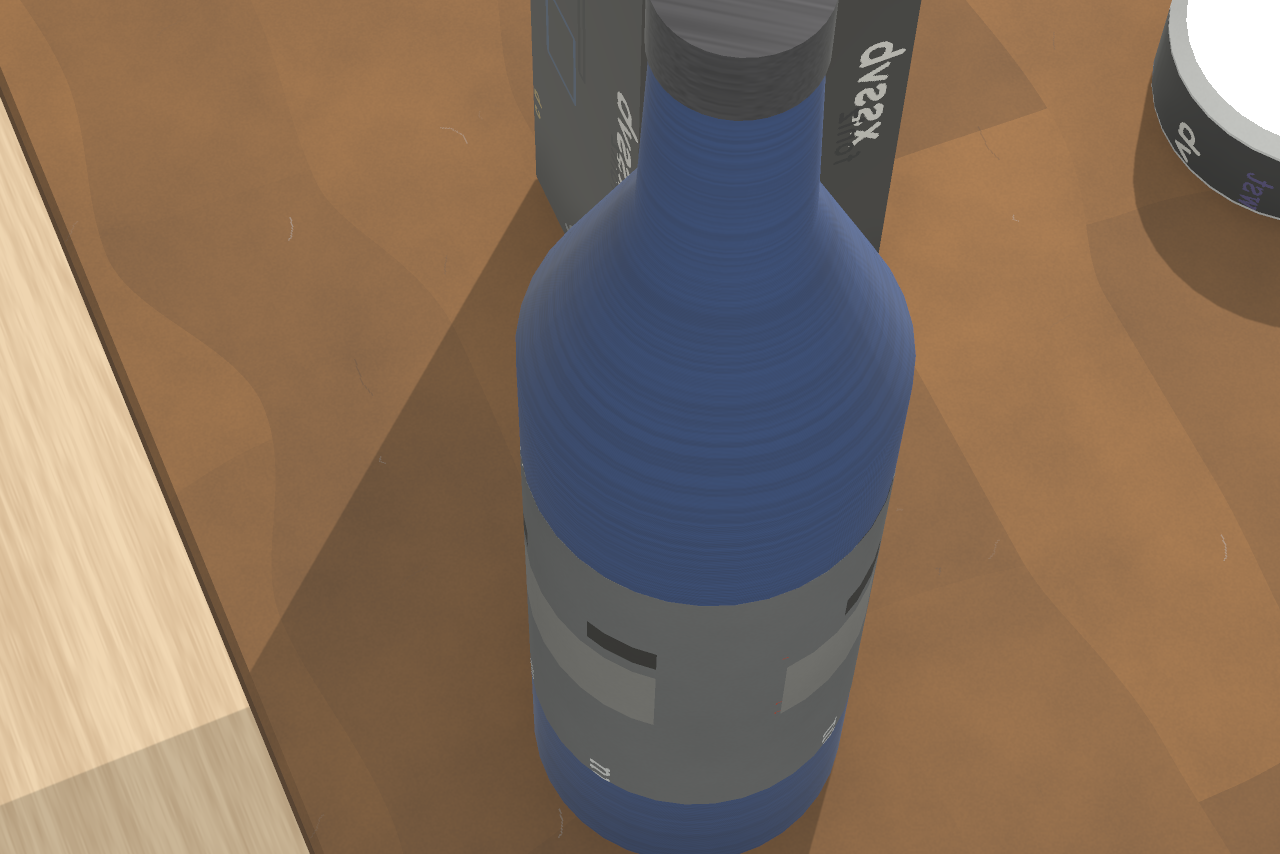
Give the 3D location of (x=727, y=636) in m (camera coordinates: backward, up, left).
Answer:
(-0.568, -0.042, -0.017)

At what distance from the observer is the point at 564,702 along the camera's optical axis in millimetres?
634

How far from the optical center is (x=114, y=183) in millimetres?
775

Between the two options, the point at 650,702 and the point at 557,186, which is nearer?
the point at 650,702

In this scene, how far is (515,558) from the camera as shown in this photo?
72.4 cm

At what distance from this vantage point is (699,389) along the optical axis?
503 mm

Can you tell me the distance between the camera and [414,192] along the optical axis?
775mm

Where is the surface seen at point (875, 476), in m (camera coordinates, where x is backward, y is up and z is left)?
(-0.539, -0.009, -0.045)

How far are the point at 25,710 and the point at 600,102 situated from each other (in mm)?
807

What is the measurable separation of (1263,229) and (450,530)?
23.6 centimetres

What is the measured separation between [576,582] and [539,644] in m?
0.063

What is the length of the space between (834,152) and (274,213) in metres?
0.166

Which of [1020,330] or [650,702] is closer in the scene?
[650,702]

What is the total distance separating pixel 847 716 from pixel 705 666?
13.2 cm

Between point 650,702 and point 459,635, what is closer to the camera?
point 650,702

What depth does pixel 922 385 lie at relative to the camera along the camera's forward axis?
0.749 meters

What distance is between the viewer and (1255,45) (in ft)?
2.490

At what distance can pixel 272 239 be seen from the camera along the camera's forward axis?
0.767m

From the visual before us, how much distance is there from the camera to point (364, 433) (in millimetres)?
740

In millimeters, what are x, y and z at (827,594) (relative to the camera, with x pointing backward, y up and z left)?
(-570, -33, -37)

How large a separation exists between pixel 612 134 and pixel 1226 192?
0.192m
